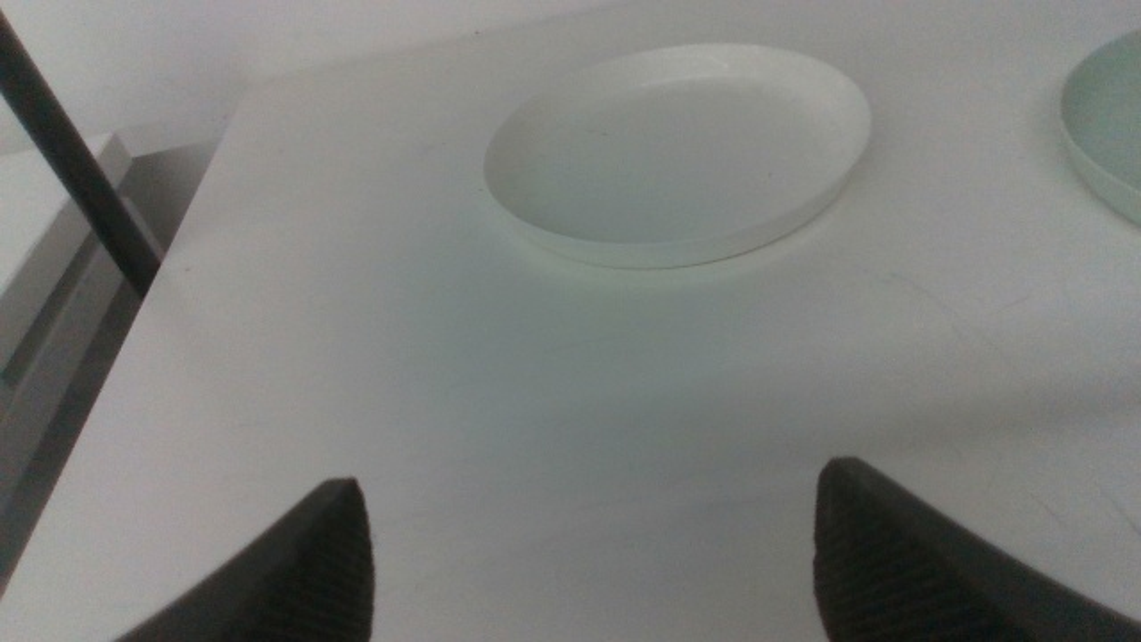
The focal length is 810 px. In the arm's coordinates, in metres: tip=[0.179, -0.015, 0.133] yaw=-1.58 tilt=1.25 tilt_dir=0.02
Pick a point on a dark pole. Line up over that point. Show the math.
Dark pole: pixel (73, 161)
Going straight down, the gripper lands: below the image
Offset right in the image: about -0.243 m
Offset up in the image: about 0.274 m
Image right, in the arm's axes = (cos(yaw), sin(yaw)) = (cos(-1.58), sin(-1.58)) = (-0.009, -1.000)
Image up, in the arm's axes = (-sin(yaw), cos(yaw)) = (1.000, -0.009)
Move = offset right * image right + offset up * image up = -0.243 * (-0.009, -1.000) + 0.274 * (1.000, -0.009) = (0.276, 0.241) m
Goal = tip + move = (0.179, -0.015) + (0.276, 0.241) = (0.455, 0.226) m
Distance to move = sqrt(0.276^2 + 0.241^2) = 0.366 m
Already lined up (within 0.02 m)? 0.366 >= 0.02, so no
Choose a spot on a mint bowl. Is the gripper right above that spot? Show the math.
Mint bowl: pixel (1111, 123)
Going straight down, the gripper lands: below the image
Offset right in the image: about 0.237 m
Offset up in the image: about 0.267 m
Image right, in the arm's axes = (cos(yaw), sin(yaw)) = (cos(-1.58), sin(-1.58)) = (-0.009, -1.000)
Image up, in the arm's axes = (-sin(yaw), cos(yaw)) = (1.000, -0.009)
Move = offset right * image right + offset up * image up = 0.237 * (-0.009, -1.000) + 0.267 * (1.000, -0.009) = (0.265, -0.239) m
Goal = tip + move = (0.179, -0.015) + (0.265, -0.239) = (0.444, -0.254) m
Distance to move = sqrt(0.265^2 + (-0.239)^2) = 0.357 m
Lined up (within 0.02 m)? 0.357 >= 0.02, so no
